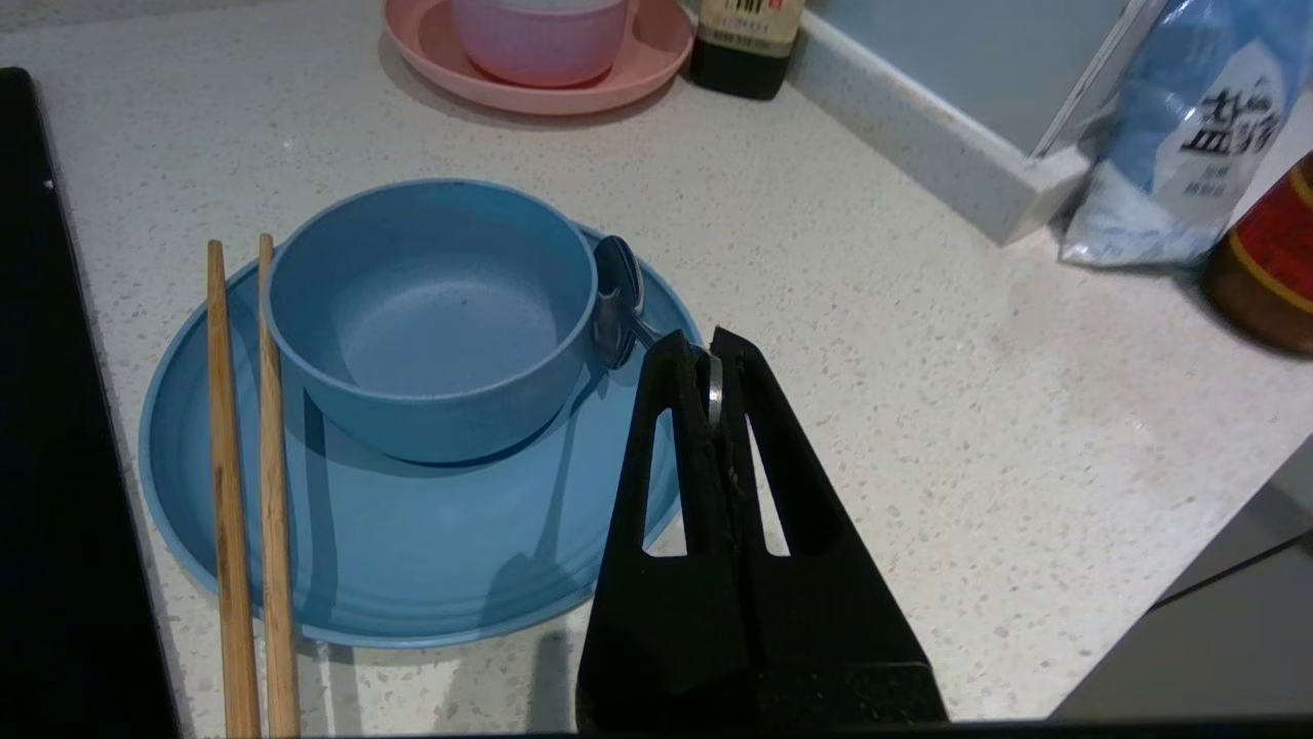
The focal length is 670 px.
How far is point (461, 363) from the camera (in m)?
0.260
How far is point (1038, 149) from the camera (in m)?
0.344
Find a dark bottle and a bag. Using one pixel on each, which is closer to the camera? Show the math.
Dark bottle: at (744, 46), depth ≈ 39.7 cm
Bag: at (1181, 144), depth ≈ 32.6 cm
Comparison: 32.6 < 39.7
Closer: bag
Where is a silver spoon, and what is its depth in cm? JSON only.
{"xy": [619, 298], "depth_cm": 24.6}
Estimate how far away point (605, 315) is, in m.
0.242
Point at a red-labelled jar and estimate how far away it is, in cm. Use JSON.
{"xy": [1266, 258], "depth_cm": 33.0}
